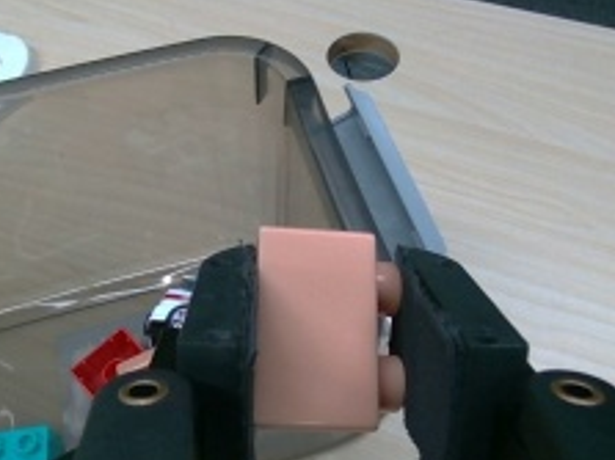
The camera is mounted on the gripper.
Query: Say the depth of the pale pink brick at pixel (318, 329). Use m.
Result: 0.098 metres.
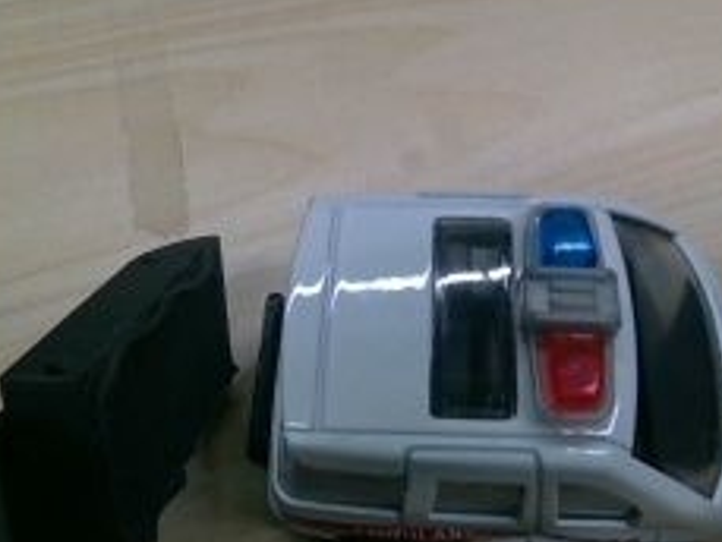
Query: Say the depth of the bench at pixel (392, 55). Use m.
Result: 0.131 metres.
